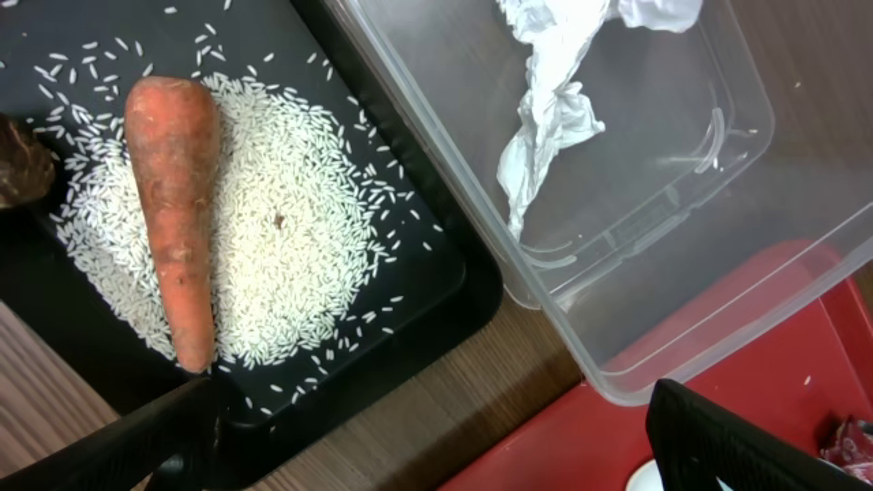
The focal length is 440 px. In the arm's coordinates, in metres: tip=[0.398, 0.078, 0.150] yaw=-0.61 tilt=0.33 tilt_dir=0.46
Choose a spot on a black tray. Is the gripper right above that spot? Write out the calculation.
Black tray: at (446, 278)
Going straight down, the gripper lands at: (390, 258)
Gap right in the image ≈ 0.032 m
Gap up in the image ≈ -0.012 m
Image right, in the arm's axes = (cos(yaw), sin(yaw)) = (cos(-0.61), sin(-0.61)) = (0.820, -0.573)
Image up, in the arm's axes = (-sin(yaw), cos(yaw)) = (0.573, 0.820)
Move = gap right × image right + gap up × image up = 0.032 × (0.820, -0.573) + (-0.012) × (0.573, 0.820) = (0.019, -0.028) m
Goal = tip + move = (0.398, 0.078) + (0.019, -0.028) = (0.417, 0.050) m
Distance to move = √(0.019² + (-0.028)²) = 0.034 m
Lined up (within 0.02 m)? 0.034 ≥ 0.02, so no
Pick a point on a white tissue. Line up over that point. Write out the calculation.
White tissue: at (555, 25)
Going straight down, the gripper lands at: (390, 258)
Gap right in the image ≈ 0.074 m
Gap up in the image ≈ 0.115 m
Image right, in the arm's axes = (cos(yaw), sin(yaw)) = (cos(-0.61), sin(-0.61)) = (0.820, -0.573)
Image up, in the arm's axes = (-sin(yaw), cos(yaw)) = (0.573, 0.820)
Move = gap right × image right + gap up × image up = 0.074 × (0.820, -0.573) + 0.115 × (0.573, 0.820) = (0.127, 0.052) m
Goal = tip + move = (0.398, 0.078) + (0.127, 0.052) = (0.525, 0.130) m
Distance to move = √(0.127² + 0.052²) = 0.137 m
Lined up before moving (within 0.02 m)? 0.137 ≥ 0.02, so no
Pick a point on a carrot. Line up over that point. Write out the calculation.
Carrot: at (171, 111)
Going straight down, the gripper lands at: (390, 258)
Gap right in the image ≈ -0.093 m
Gap up in the image ≈ 0.073 m
Image right, in the arm's axes = (cos(yaw), sin(yaw)) = (cos(-0.61), sin(-0.61)) = (0.820, -0.573)
Image up, in the arm's axes = (-sin(yaw), cos(yaw)) = (0.573, 0.820)
Move = gap right × image right + gap up × image up = -0.093 × (0.820, -0.573) + 0.073 × (0.573, 0.820) = (-0.034, 0.113) m
Goal = tip + move = (0.398, 0.078) + (-0.034, 0.113) = (0.364, 0.191) m
Distance to move = √((-0.034)² + 0.113²) = 0.118 m
Lined up before moving (within 0.02 m)? 0.118 ≥ 0.02, so no
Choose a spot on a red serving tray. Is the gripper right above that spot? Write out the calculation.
Red serving tray: at (793, 382)
Going straight down, the gripper lands at: (390, 258)
Gap right in the image ≈ 0.281 m
Gap up in the image ≈ -0.095 m
Image right, in the arm's axes = (cos(yaw), sin(yaw)) = (cos(-0.61), sin(-0.61)) = (0.820, -0.573)
Image up, in the arm's axes = (-sin(yaw), cos(yaw)) = (0.573, 0.820)
Move = gap right × image right + gap up × image up = 0.281 × (0.820, -0.573) + (-0.095) × (0.573, 0.820) = (0.176, -0.239) m
Goal = tip + move = (0.398, 0.078) + (0.176, -0.239) = (0.574, -0.161) m
Distance to move = √(0.176² + (-0.239)²) = 0.297 m
Lined up (within 0.02 m)? 0.297 ≥ 0.02, so no
